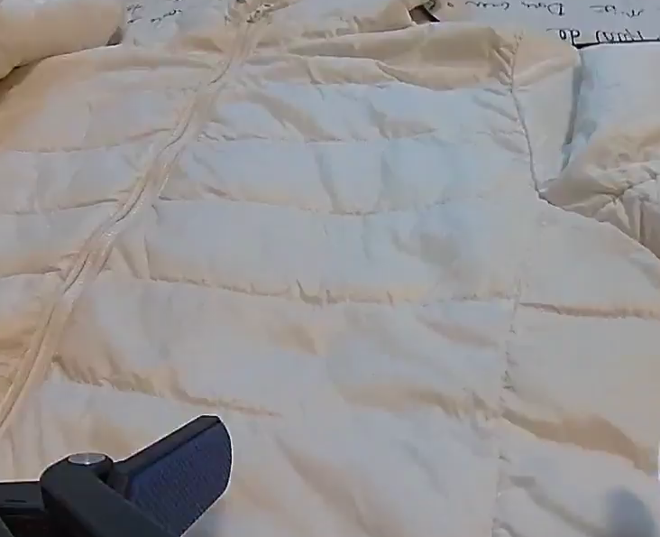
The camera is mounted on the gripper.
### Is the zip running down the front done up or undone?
Done up, it seems

### I want to know how far the jacket at (300, 240) is from the surface at (407, 202).
2.1 inches

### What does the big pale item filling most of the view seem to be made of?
It seems to be made of thin, padded synthetic fabric with stitched seams.

### How much more depth does the surface at (407, 202) have than the surface at (560, 283)?
2.3 inches

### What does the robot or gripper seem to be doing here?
It seems to be handling a garment laid out flat, perhaps to fold it.

### From the viewpoint of this shot, is the jacket at (300, 240) under 20 inches away?
yep

### From where this photo was taken, how far away is the surface at (41, 428)?
9.2 inches

